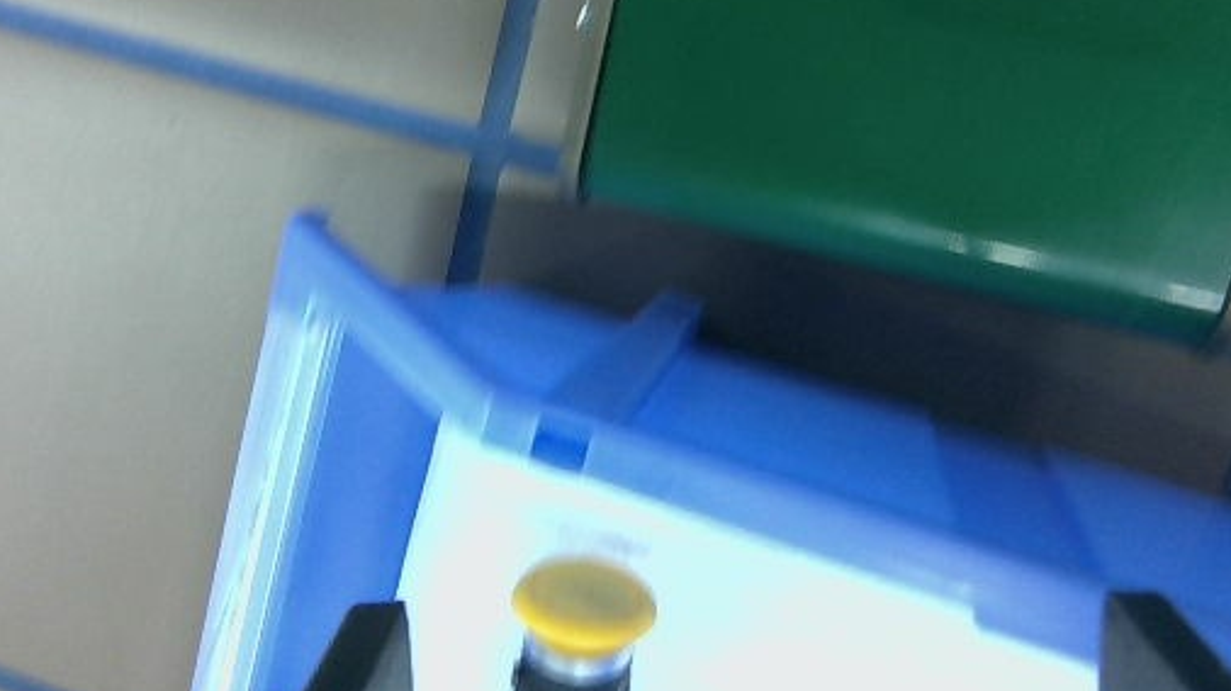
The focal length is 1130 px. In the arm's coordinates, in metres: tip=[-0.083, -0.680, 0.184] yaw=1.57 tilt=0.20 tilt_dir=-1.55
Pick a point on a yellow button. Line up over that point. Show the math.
Yellow button: pixel (585, 607)
Where the gripper would land: (782, 483)
Error right in the image: about -0.062 m
Error up in the image: about -0.066 m
Image right, in the arm's axes = (cos(yaw), sin(yaw)) = (cos(1.57), sin(1.57)) = (0.001, 1.000)
Image up, in the arm's axes = (-sin(yaw), cos(yaw)) = (-1.000, 0.001)
Move = error right * image right + error up * image up = -0.062 * (0.001, 1.000) + (-0.066) * (-1.000, 0.001) = (0.066, -0.062) m
Goal = tip + move = (-0.083, -0.680) + (0.066, -0.062) = (-0.017, -0.742) m
Distance to move = sqrt(0.066^2 + (-0.062)^2) = 0.091 m
Lined up before moving (within 0.02 m)? 0.091 >= 0.02, so no
